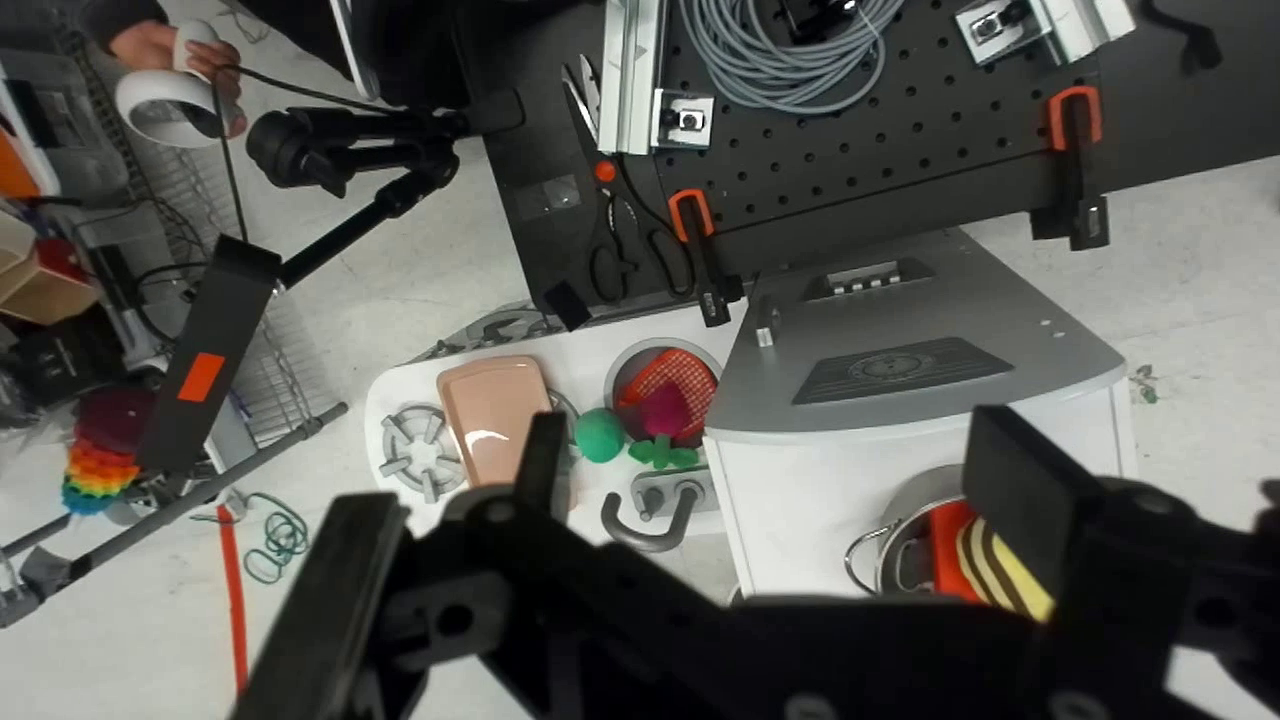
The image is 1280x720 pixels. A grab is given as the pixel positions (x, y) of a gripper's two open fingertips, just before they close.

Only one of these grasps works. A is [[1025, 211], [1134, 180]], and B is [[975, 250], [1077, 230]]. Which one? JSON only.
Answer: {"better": "A", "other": "finger_hits_object"}

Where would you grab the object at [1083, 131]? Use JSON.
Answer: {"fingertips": [[1047, 176], [1107, 165]]}

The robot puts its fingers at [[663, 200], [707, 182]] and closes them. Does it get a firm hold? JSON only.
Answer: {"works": false, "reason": "off_balance"}

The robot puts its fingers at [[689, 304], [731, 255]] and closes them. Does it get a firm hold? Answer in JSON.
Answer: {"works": true}

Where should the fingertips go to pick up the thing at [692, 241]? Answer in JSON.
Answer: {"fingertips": [[678, 260], [724, 248]]}

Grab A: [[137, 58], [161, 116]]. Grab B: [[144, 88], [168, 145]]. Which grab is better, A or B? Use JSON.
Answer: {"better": "A", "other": "finger_hits_object"}

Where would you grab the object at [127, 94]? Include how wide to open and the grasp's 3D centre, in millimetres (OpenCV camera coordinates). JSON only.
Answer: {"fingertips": [[134, 59], [159, 117]], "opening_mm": 44, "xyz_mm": [-375, -207, 561]}

